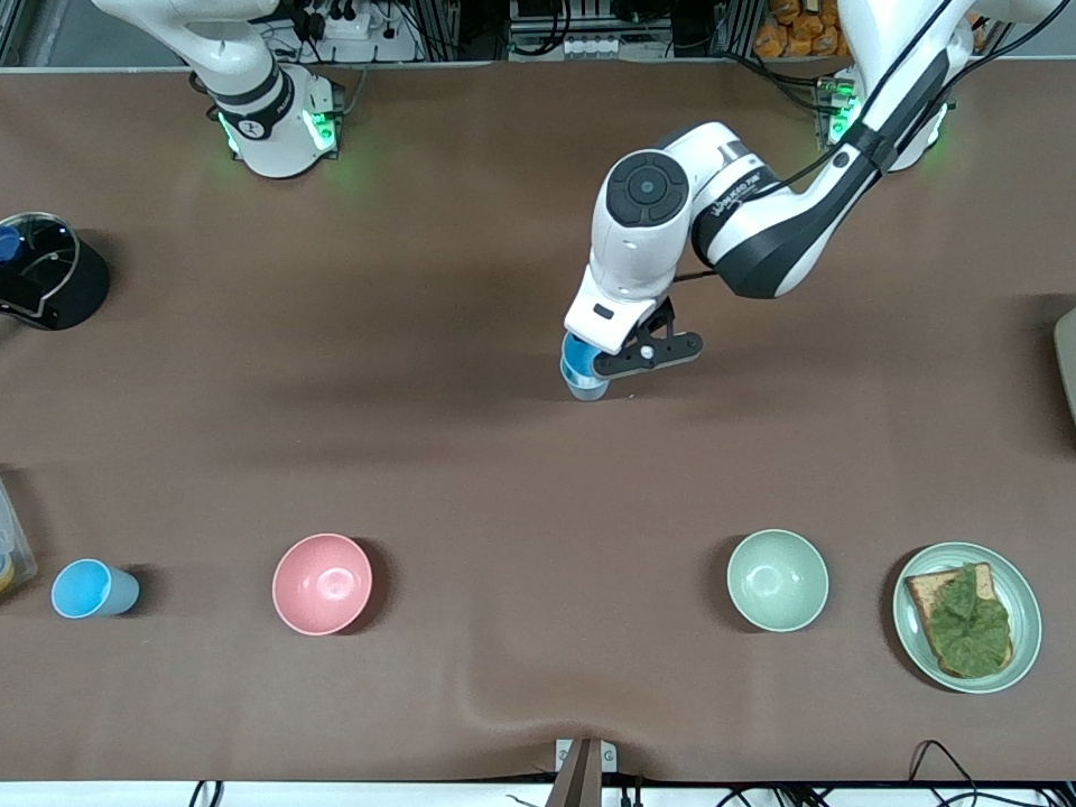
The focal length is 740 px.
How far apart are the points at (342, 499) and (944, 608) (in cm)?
84.7
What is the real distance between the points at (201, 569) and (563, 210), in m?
0.780
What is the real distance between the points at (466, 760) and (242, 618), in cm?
36.9
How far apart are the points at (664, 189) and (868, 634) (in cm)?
70.3
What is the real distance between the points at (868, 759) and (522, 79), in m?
1.204
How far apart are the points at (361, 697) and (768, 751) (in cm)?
54.0
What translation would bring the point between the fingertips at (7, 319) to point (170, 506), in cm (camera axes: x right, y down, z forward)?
-6.6, 22.8, 39.8
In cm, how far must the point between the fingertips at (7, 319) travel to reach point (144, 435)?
47.0
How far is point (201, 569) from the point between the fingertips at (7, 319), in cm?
48.1
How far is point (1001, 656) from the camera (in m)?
0.964
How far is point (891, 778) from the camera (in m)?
0.944
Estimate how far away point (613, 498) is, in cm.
107.1
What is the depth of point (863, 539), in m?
1.043
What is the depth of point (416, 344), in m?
1.167
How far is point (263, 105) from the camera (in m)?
1.145
